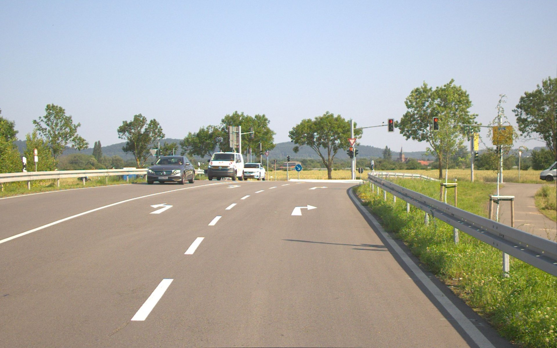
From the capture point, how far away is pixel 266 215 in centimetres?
2426

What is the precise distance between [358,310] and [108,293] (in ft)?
9.24

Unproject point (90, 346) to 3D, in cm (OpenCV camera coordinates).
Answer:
(-148, 138, 789)

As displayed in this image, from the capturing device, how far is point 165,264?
45.1ft

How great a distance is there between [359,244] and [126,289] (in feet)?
22.4

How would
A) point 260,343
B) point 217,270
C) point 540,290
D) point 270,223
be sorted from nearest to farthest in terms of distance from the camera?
point 260,343 < point 540,290 < point 217,270 < point 270,223

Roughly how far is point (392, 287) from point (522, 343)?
3575mm

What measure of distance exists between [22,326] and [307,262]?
242 inches

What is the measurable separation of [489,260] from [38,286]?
594cm

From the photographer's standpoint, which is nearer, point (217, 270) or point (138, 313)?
point (138, 313)

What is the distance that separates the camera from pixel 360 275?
42.0 ft

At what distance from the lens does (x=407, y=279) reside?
486 inches

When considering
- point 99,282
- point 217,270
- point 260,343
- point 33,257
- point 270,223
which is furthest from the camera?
point 270,223

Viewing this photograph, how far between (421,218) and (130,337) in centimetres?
1300

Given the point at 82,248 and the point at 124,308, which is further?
the point at 82,248

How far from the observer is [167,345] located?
26.2 ft

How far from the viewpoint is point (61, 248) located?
15.7m

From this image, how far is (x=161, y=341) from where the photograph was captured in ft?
26.2

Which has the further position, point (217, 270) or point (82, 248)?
point (82, 248)

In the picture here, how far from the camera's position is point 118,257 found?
47.2ft

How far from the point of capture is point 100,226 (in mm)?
20320

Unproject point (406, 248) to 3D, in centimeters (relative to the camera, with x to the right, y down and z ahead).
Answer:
(215, 129, 1645)

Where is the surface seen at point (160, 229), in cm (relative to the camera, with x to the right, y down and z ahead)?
(-229, 116, 1965)
